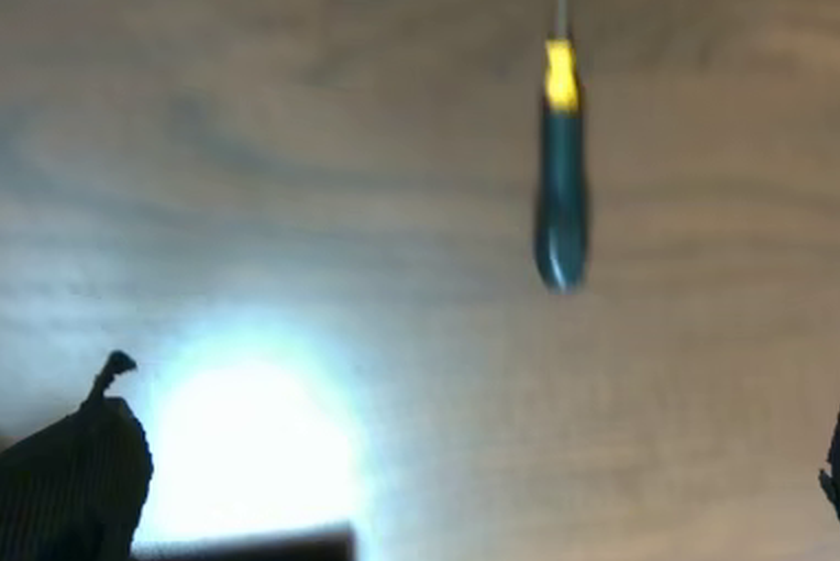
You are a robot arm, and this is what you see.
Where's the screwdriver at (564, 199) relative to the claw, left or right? right
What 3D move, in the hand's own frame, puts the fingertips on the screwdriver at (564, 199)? right by 3.2 centimetres, down by 5.0 centimetres, forward by 19.0 centimetres
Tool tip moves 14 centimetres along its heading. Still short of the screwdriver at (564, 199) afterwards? yes
